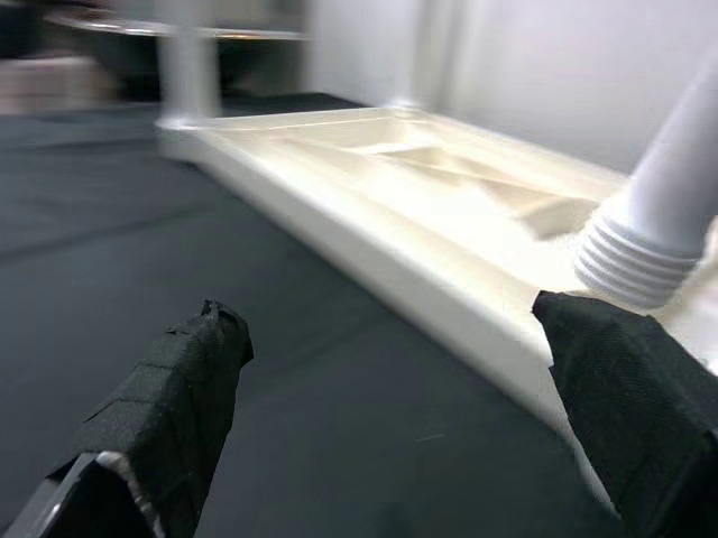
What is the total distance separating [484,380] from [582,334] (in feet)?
0.565

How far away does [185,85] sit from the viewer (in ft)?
1.460

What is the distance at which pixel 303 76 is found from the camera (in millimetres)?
911

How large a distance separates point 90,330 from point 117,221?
13.5cm

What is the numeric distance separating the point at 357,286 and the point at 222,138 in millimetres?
251

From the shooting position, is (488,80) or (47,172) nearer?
(47,172)

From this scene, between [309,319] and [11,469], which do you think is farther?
[309,319]

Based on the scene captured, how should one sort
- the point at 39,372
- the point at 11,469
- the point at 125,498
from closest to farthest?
the point at 125,498
the point at 11,469
the point at 39,372

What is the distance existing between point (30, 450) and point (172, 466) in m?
0.161

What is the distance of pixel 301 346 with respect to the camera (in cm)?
25.4

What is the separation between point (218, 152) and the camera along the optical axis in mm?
427

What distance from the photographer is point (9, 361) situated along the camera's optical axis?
0.718 ft

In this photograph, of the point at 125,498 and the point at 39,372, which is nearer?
the point at 125,498

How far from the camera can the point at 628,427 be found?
0.233 ft

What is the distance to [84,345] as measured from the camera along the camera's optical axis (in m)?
0.233

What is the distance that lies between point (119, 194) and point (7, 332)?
18.7 cm

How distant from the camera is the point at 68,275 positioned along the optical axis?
0.284 meters

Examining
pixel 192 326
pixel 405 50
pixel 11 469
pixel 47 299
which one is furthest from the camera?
pixel 405 50

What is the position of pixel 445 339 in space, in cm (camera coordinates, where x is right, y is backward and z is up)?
(4.5, -26.3, -4.0)

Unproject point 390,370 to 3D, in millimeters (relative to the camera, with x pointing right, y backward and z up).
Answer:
(13, -247, -54)

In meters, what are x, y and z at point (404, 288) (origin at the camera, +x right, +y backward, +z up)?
(0.022, -0.275, -0.012)

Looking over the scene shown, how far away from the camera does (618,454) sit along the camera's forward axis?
0.074 m

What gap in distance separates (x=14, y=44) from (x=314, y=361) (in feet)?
3.415
